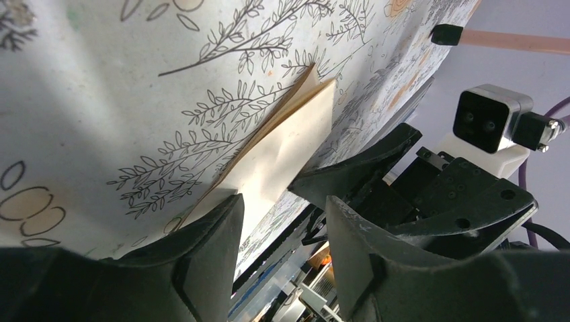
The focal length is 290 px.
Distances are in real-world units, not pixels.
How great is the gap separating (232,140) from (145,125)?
0.042m

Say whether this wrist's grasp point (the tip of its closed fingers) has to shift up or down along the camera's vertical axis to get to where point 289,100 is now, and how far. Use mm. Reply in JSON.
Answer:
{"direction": "up", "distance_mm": 48}

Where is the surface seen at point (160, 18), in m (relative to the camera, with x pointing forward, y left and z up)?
(0.061, 0.027, 0.031)

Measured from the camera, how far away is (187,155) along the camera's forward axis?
0.320ft

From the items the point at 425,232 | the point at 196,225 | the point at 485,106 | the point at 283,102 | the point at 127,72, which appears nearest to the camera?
the point at 127,72

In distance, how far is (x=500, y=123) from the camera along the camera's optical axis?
0.672 ft

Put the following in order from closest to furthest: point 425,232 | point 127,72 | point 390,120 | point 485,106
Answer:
point 127,72
point 425,232
point 485,106
point 390,120

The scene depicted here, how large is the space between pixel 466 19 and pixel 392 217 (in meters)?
0.381

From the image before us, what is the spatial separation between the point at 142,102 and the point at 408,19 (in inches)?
7.85

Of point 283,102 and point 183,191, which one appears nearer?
point 183,191

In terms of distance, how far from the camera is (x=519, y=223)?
174 mm

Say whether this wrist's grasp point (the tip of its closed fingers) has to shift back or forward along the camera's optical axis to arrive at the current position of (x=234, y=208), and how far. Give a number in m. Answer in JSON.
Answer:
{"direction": "back", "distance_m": 0.028}

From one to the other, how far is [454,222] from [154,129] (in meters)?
0.174

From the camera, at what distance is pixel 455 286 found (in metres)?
0.040

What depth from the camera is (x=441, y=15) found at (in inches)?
11.14

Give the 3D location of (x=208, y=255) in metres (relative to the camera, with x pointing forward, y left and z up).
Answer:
(0.083, 0.022, -0.026)

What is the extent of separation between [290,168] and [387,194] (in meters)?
0.099

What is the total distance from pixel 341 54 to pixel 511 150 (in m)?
0.162

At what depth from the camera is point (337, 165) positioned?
227mm

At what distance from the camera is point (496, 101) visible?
0.666ft

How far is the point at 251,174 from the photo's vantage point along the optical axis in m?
0.147

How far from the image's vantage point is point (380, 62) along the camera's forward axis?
0.211 meters

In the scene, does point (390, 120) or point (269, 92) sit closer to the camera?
point (269, 92)

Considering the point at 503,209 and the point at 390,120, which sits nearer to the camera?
the point at 503,209

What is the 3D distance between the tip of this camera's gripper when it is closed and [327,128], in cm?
7.2

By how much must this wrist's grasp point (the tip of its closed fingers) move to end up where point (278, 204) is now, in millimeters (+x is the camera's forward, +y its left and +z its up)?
(79, 4, -13)

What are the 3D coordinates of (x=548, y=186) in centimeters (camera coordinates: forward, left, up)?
(55.8, -51.1, -4.4)
